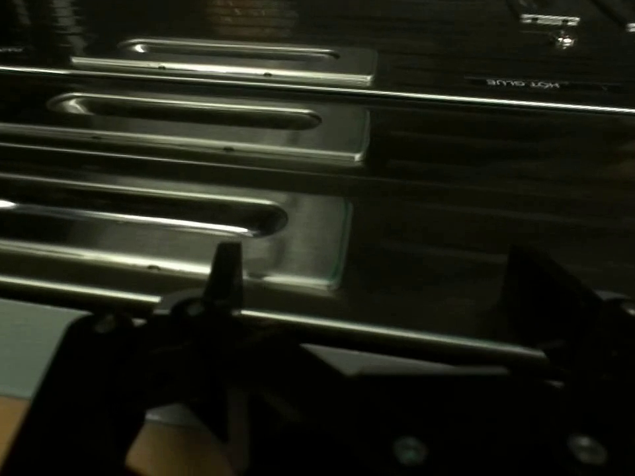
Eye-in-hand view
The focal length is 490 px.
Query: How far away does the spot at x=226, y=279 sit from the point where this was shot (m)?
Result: The spot at x=226, y=279 sits about 0.129 meters away.
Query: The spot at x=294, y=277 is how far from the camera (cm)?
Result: I'd estimate 16.9 centimeters.
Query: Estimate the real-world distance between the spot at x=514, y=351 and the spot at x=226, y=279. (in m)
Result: About 0.089 meters.
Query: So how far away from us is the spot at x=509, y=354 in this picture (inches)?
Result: The depth is 5.9 inches.
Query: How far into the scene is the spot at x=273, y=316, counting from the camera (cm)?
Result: Close to 15.6 centimeters.
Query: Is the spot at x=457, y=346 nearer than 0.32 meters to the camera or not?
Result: yes
